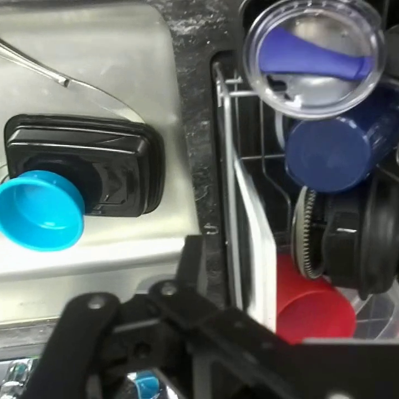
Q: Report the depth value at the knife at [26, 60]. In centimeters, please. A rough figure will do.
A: roughly 55 cm
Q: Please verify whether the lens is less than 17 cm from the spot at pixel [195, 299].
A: yes
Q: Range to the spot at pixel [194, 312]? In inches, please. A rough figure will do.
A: roughly 4 in
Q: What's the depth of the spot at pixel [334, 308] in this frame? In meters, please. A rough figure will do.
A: roughly 0.34 m
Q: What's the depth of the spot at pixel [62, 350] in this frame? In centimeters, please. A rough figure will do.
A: roughly 9 cm
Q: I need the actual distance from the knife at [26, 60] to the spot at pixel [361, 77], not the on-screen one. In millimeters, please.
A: roughly 452 mm
